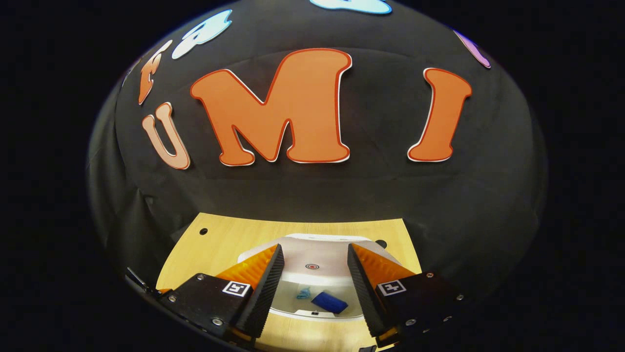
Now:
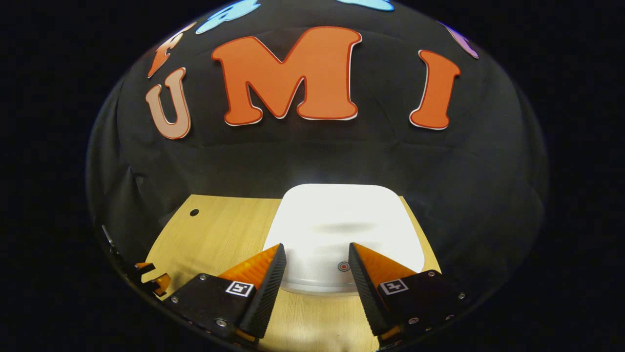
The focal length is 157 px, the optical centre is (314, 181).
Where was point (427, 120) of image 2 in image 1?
[427, 153]
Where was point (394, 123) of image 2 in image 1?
[390, 161]
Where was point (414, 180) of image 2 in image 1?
[414, 206]
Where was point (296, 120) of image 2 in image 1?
[288, 162]
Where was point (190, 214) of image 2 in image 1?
[200, 233]
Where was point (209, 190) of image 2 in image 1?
[216, 211]
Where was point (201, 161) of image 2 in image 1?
[206, 189]
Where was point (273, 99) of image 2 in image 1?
[262, 143]
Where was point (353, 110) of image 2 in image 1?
[345, 152]
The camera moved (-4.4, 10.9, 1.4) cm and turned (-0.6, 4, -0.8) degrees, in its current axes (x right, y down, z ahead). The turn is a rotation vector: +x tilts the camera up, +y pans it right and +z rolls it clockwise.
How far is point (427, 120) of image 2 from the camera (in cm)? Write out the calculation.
In image 1: (427, 153)
Lens distortion: too large to triangulate
Depth ~ 31.1 cm
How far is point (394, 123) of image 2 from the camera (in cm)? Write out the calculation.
In image 1: (390, 161)
Lens distortion: too large to triangulate
Depth ~ 34.1 cm
